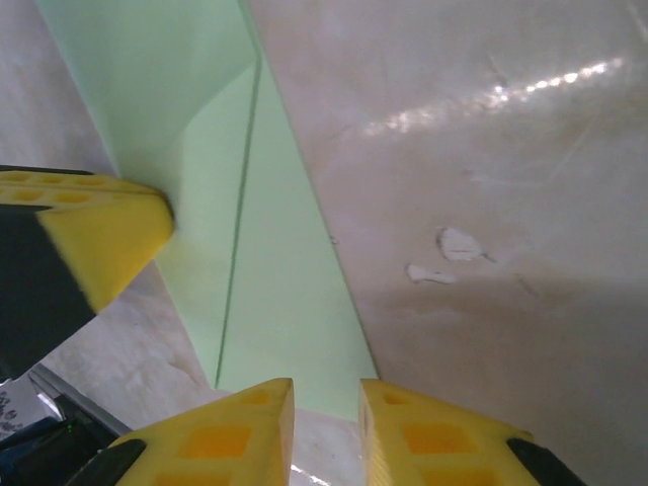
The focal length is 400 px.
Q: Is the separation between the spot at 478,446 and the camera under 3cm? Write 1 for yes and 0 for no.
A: 0
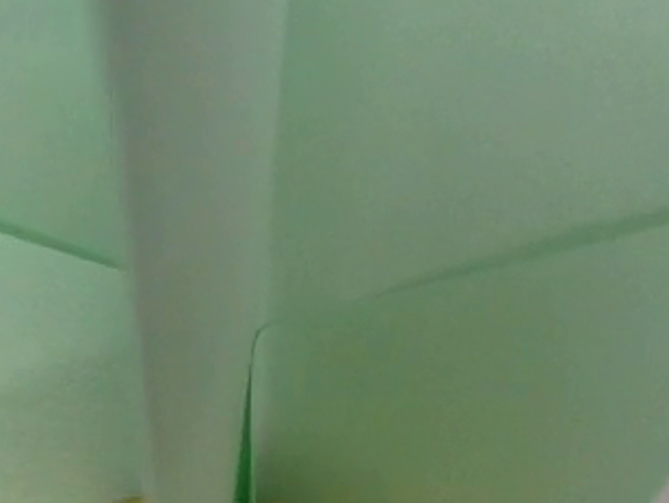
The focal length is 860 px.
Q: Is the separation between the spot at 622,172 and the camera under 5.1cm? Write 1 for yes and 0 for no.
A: 0
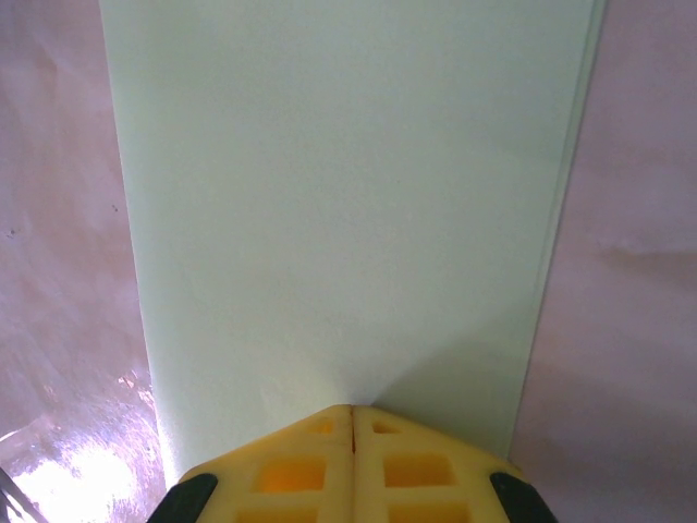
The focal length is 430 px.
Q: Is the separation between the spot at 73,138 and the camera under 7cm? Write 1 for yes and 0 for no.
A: 0
